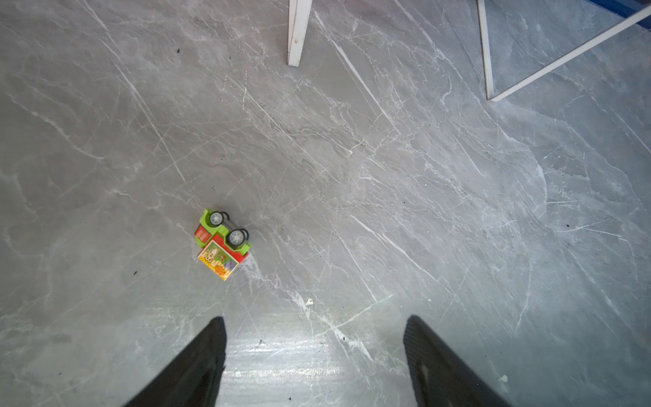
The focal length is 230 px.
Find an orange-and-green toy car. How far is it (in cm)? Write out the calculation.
Pixel: (222, 240)
Edges: (199, 224), (241, 261)
Size in the image = √((241 − 199)² + (261 − 224)²) = 56 px
Physical size ≈ 4.4 cm
Distance from the camera = focal length × physical size ÷ size in the image = 230 × 4.4 ÷ 56 = 18.1 cm
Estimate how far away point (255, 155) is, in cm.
22.9
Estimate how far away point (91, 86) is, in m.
0.201
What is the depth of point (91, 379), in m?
0.173
